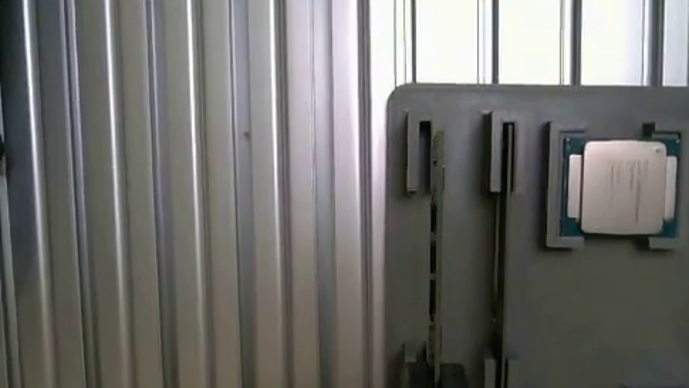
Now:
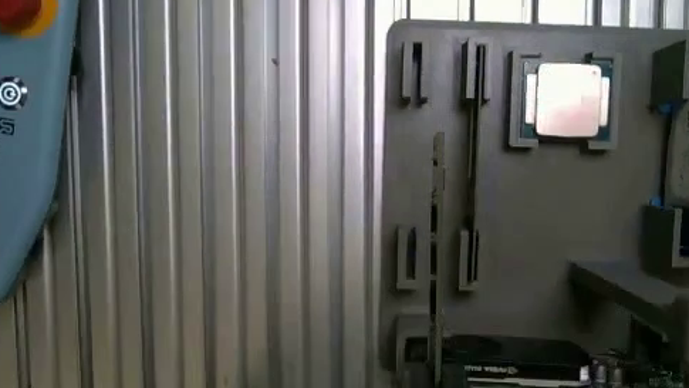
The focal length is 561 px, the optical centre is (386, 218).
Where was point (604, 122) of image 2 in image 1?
[670, 215]
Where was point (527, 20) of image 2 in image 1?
[566, 78]
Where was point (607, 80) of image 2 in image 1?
[673, 159]
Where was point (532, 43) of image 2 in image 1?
[574, 111]
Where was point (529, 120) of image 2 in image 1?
[572, 213]
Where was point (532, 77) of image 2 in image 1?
[575, 159]
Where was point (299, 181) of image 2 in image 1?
[278, 286]
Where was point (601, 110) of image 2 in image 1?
[666, 199]
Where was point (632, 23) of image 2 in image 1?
out of view
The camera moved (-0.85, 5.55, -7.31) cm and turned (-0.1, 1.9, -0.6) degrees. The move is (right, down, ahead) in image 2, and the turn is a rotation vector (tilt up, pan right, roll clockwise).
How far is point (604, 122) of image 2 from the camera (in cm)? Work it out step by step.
In image 1: (670, 215)
Lens distortion: small
With the camera's turn undone = (670, 215) rotated by (0.1, -1.9, 0.6) degrees = (647, 217)
Parallax in y = 217 - 122 = 95 px
Pixels from centre = 217 - 218 = -1 px
Depth = (focal length * move down - pixels from centre * move ahead) / parallax = (561 * 5.55 - (-1) * (-7.31)) / 95 = (3113.55 - 7.31) / 95 = 3106.24 / 95 = 32.7 cm
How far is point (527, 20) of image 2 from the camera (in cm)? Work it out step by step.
In image 1: (566, 78)
Lens distortion: small
With the camera's turn undone = (566, 78) rotated by (0.1, -1.9, 0.6) degrees = (547, 80)
Parallax in y = 80 - 20 = 60 px
Pixels from centre = 80 - 218 = -138 px
Depth = (focal length * move down - pixels from centre * move ahead) / parallax = (561 * 5.55 - (-138) * (-7.31)) / 60 = (3113.55 - 1008.78) / 60 = 2104.77 / 60 = 35.1 cm
